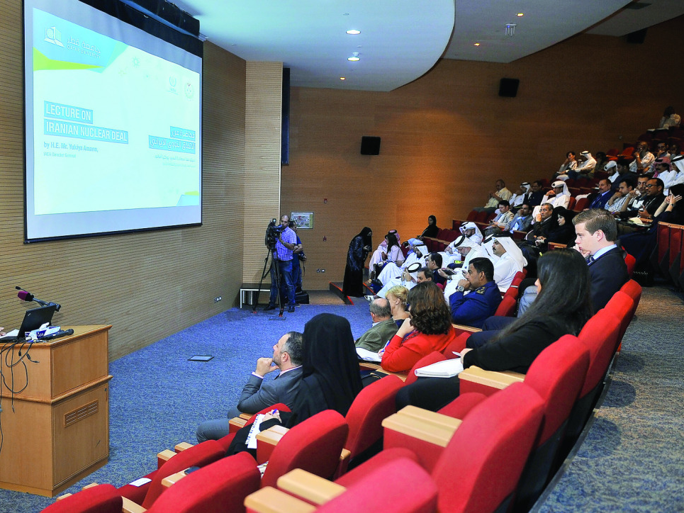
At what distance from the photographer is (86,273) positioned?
533cm

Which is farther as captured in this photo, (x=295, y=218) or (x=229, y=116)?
(x=295, y=218)

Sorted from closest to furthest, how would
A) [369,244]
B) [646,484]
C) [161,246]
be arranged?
[646,484]
[161,246]
[369,244]

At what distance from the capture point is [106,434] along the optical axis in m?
3.65

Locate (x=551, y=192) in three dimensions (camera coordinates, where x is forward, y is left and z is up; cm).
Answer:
(983, -352, 108)

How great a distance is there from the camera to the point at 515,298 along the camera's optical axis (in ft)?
15.9

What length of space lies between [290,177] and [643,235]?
7374 millimetres

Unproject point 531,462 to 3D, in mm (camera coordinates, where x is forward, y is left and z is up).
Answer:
(1645, -536, -582)

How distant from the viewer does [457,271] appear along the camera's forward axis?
668 centimetres

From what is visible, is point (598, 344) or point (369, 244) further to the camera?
point (369, 244)

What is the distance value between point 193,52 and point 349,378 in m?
5.56

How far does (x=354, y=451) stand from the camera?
2092 millimetres

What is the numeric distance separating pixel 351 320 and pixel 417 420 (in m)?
6.81

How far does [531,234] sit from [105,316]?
5396 mm

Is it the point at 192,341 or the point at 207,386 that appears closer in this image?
the point at 207,386

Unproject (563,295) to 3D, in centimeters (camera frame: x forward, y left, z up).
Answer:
(238, -91, -16)

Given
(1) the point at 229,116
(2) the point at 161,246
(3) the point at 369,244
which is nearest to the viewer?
(2) the point at 161,246

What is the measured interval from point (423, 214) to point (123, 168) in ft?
26.3

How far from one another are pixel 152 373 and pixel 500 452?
4.91 m

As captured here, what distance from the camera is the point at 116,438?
13.0 feet

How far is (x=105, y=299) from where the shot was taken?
18.5 feet

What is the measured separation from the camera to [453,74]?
1256 cm

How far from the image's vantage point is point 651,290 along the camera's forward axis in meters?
5.85
